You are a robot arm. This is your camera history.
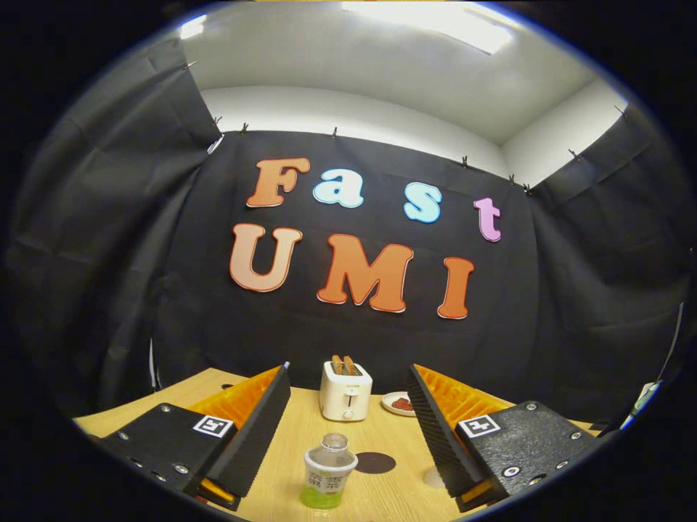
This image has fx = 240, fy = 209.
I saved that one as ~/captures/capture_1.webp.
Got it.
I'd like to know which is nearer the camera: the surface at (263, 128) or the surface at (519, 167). the surface at (263, 128)
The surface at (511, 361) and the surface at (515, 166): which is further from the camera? the surface at (515, 166)
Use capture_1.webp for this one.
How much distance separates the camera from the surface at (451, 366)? 816 millimetres
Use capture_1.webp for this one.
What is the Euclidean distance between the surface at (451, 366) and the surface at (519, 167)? 2205 millimetres
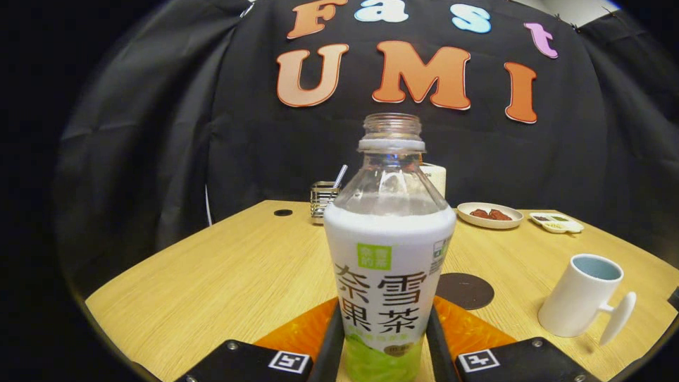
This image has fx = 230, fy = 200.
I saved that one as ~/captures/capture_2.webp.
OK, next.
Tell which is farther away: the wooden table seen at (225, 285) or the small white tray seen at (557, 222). the small white tray
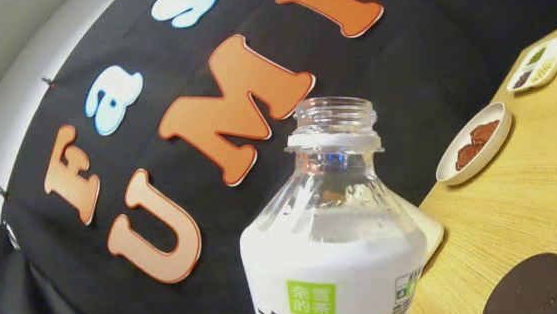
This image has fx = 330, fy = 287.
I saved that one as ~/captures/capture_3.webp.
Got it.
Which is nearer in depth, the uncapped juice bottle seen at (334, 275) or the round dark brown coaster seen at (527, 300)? the uncapped juice bottle
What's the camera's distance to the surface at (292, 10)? 792 millimetres
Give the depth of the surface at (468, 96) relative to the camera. 671 millimetres
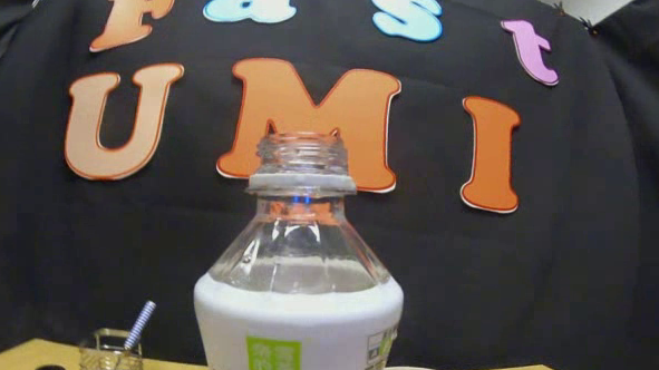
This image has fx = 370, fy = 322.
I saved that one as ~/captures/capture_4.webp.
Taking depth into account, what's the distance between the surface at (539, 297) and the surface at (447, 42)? 709 millimetres
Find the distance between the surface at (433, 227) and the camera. 681 millimetres
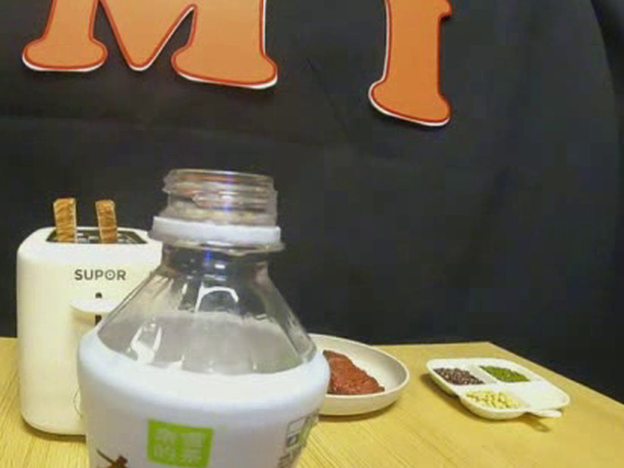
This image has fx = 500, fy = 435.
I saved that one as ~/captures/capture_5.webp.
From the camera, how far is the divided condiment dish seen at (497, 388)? 491 millimetres
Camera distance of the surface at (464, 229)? 777 millimetres
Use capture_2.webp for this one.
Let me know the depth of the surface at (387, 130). 97 millimetres
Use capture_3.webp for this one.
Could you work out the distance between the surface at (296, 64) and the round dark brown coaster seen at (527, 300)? 716 millimetres
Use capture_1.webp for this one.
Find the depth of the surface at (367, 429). 462 millimetres
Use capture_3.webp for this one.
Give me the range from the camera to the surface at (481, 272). 294 millimetres
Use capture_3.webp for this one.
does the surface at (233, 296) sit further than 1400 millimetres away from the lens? nope
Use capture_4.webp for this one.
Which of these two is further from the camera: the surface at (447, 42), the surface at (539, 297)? the surface at (447, 42)
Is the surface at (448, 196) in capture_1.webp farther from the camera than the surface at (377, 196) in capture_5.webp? yep
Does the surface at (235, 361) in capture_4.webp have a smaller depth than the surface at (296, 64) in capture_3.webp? yep
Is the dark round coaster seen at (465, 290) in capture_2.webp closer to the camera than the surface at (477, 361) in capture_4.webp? yep
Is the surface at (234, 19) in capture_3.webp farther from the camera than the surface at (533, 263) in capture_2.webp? yep
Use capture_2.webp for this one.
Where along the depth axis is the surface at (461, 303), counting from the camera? 226 millimetres
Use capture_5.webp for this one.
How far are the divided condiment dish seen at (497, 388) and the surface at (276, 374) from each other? 468 millimetres
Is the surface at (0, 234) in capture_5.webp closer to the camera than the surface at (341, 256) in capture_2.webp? nope
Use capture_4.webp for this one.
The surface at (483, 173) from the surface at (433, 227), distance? 185 millimetres
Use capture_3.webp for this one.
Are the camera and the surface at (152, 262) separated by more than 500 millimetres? yep
